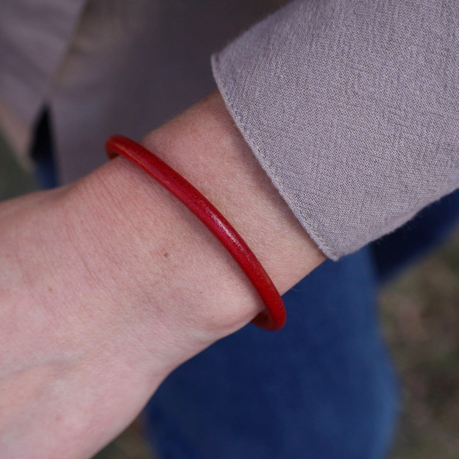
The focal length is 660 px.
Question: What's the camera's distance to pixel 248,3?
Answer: 8.8 inches.

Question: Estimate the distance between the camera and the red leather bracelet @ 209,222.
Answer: 6.9 inches.

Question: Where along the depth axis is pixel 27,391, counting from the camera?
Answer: 7.6 inches.

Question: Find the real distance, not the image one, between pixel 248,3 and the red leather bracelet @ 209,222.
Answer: 3.6 inches.

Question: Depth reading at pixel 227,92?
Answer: 6.9 inches.

